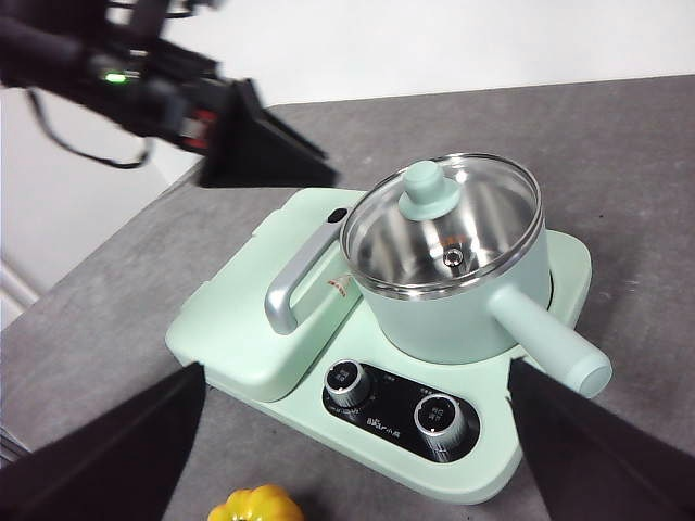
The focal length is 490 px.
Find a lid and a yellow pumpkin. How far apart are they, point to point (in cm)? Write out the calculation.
Lid: at (442, 227), depth ≈ 37.4 cm
Yellow pumpkin: at (264, 504), depth ≈ 36.2 cm
Difference in the image plane ≈ 24.4 cm
Depth difference = 37.4 - 36.2 = 1.2 cm
Total distance = √(difference in the image plane² + depth difference²) = √(24.4² + 1.2²) = 24.4 cm
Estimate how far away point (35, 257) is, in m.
1.369
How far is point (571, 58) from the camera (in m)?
0.714
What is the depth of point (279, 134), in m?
0.333
